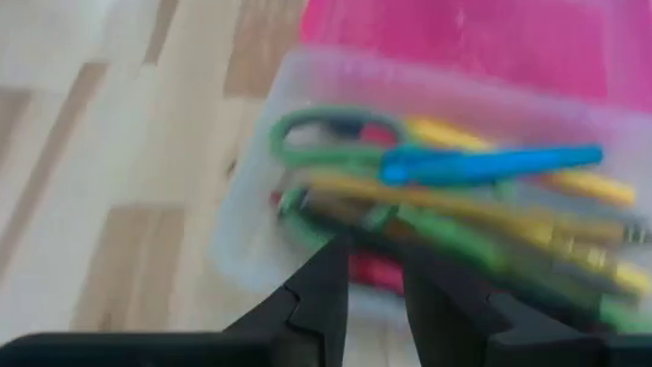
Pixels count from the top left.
[request] Depth-wise, which is further back, the surface at x=220, y=218 or the surface at x=187, y=120? Answer in JSON.
[reply] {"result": "surface at x=187, y=120"}
[request] How far does the camera sit from the surface at x=75, y=249 (mm)? Answer in JSON.
[reply] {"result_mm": 184}
[request] Out of the surface at x=283, y=178 and the surface at x=510, y=225, which one is the farther away? Answer in JSON.
[reply] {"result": "surface at x=283, y=178"}
[request] Q: distance between the surface at x=187, y=120 and the surface at x=220, y=218 (mm)? Answer in JSON.
[reply] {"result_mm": 68}
[request] Range to the surface at x=391, y=131 (mm)? Answer in JSON.
[reply] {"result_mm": 222}
[request] Report the depth value at the surface at x=41, y=183. Report lengths in mm. Answer in JSON.
[reply] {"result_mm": 201}
[request] distance the surface at x=391, y=131 and the surface at x=41, y=183
Report lengths in mm. Answer in JSON.
[reply] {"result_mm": 185}
